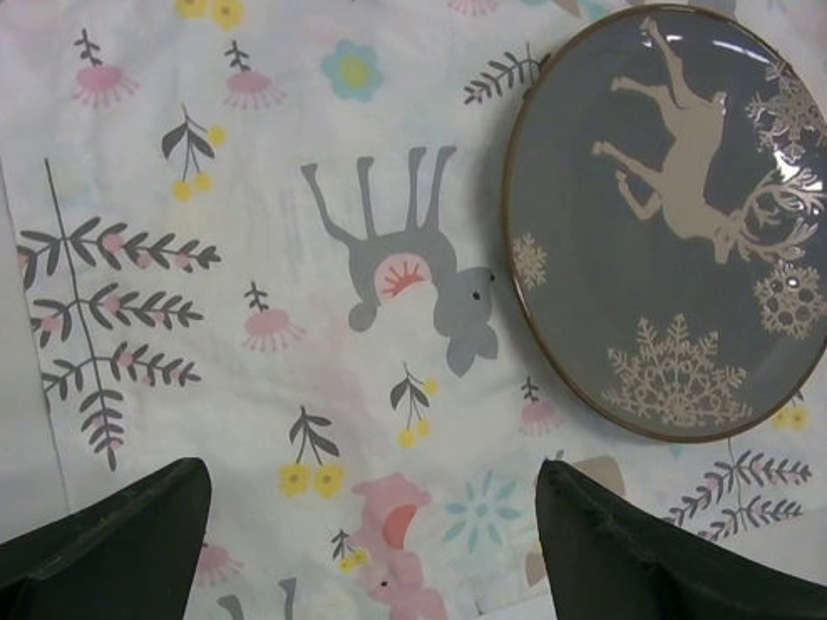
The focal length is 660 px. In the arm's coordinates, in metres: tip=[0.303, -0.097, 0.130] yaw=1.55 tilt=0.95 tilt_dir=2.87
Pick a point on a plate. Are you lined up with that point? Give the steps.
Plate: pixel (675, 218)
Going straight down, the gripper lands at: (280, 448)
Error right in the picture ≈ 0.198 m
Error up in the picture ≈ 0.113 m
Picture right, in the arm's axes = (cos(yaw), sin(yaw)) = (cos(1.55), sin(1.55)) = (0.021, 1.000)
Picture up, in the arm's axes = (-sin(yaw), cos(yaw)) = (-1.000, 0.021)
Move = error right × picture right + error up × picture up = 0.198 × (0.021, 1.000) + 0.113 × (-1.000, 0.021) = (-0.109, 0.200) m
Target = tip + move = (0.303, -0.097) + (-0.109, 0.200) = (0.194, 0.103) m
Distance to move = √((-0.109)² + 0.200²) = 0.228 m
Lined up (within 0.02 m)? 0.228 ≥ 0.02, so no
